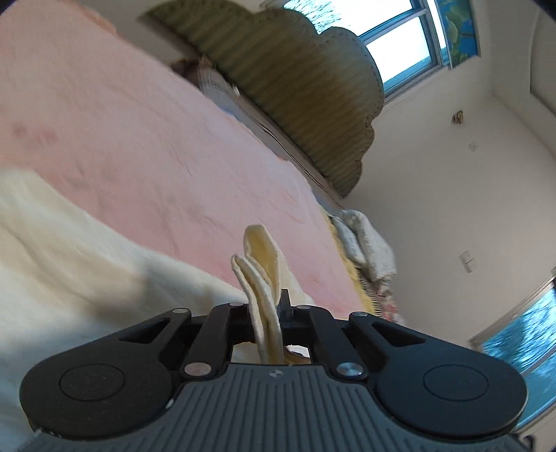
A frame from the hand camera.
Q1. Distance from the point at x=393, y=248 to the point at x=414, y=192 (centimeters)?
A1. ~55.1 cm

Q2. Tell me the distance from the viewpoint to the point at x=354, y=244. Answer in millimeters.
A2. ~1057 mm

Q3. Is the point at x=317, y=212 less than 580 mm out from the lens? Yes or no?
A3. no

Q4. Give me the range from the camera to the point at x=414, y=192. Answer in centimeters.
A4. ~207.5 cm

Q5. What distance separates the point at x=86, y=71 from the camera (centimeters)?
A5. ~20.4 cm

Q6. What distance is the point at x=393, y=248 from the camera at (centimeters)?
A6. ~204.6 cm

